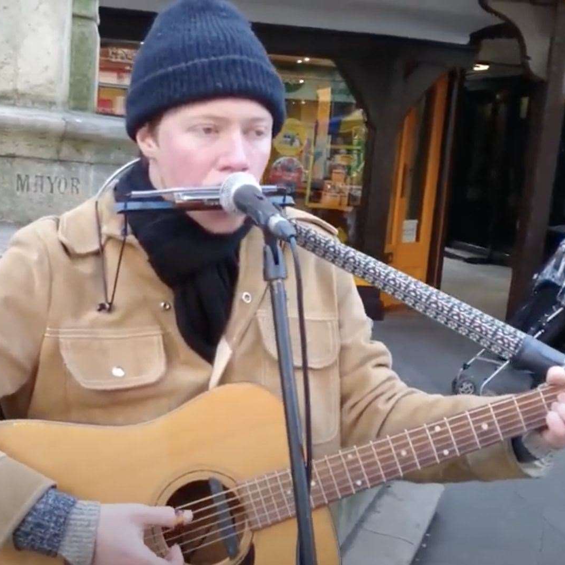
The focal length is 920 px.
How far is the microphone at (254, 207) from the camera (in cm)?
136.6
